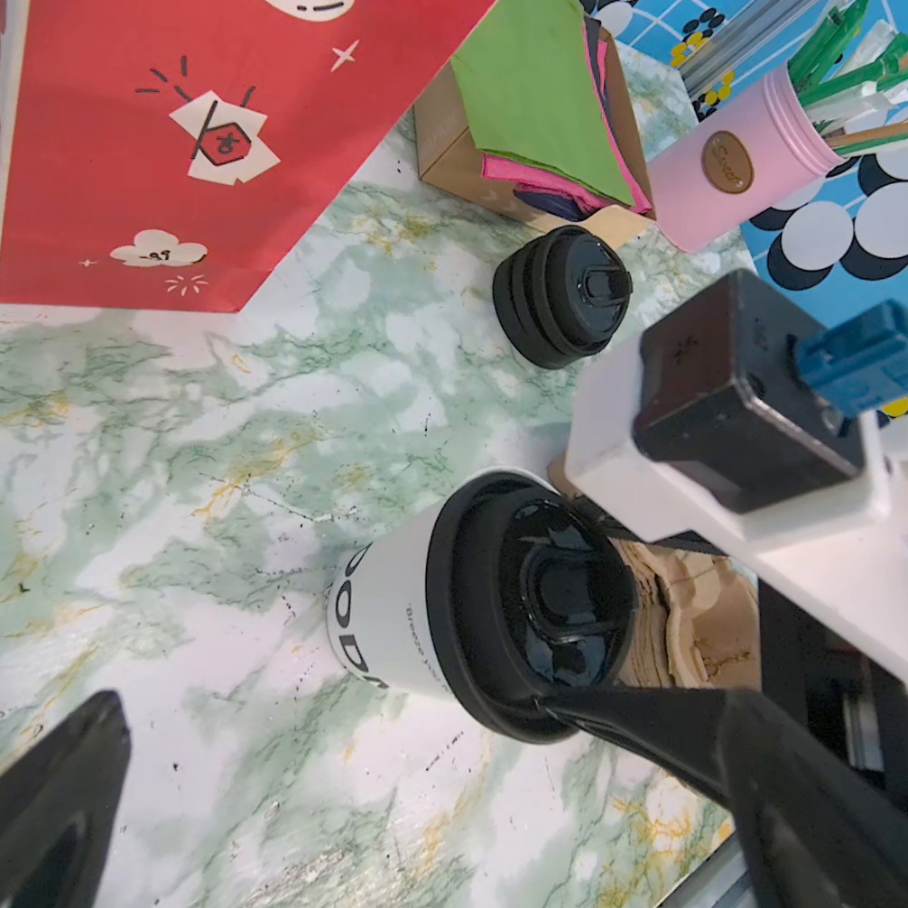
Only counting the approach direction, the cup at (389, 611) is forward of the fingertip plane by 10.8 cm.
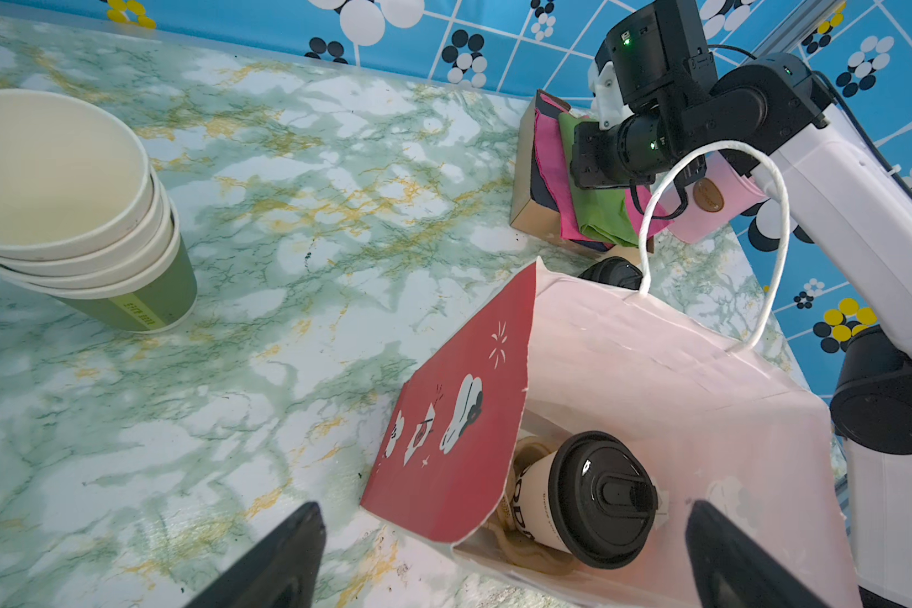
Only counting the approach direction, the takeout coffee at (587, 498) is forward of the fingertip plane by 11.6 cm.
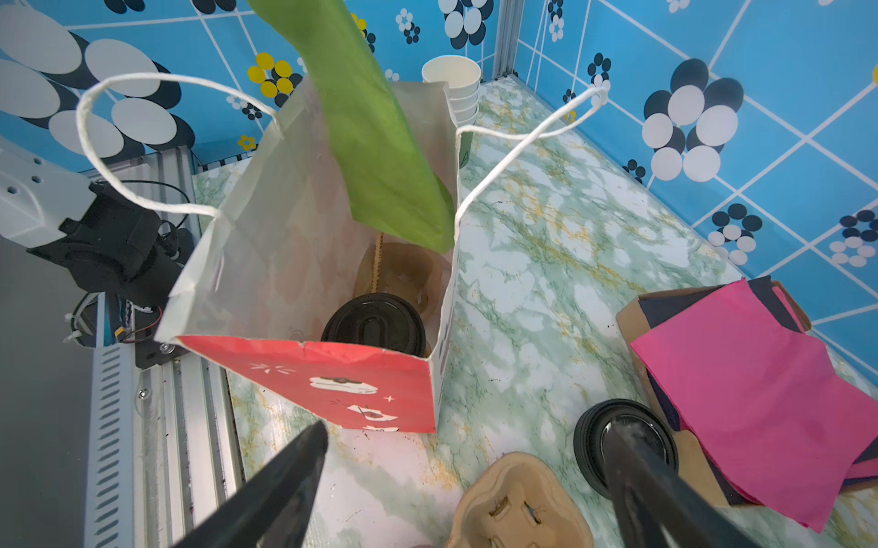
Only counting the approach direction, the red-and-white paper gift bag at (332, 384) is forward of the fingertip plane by 6.7 cm.
